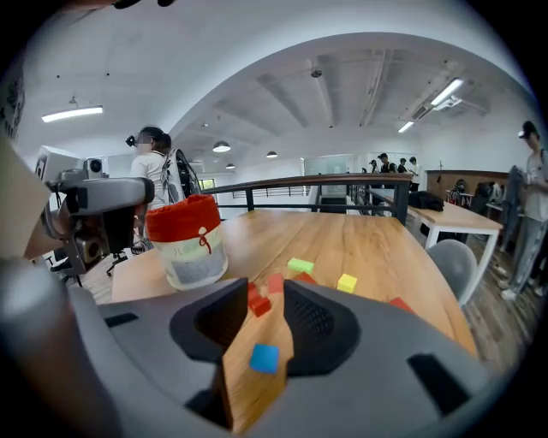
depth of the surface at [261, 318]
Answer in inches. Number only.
7.5

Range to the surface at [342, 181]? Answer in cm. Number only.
79.3

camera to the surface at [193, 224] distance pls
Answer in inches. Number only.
9.4

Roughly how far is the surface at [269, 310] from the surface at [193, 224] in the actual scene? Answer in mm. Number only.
218

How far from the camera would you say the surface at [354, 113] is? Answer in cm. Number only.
347.6

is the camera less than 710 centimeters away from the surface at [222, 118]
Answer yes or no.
Yes

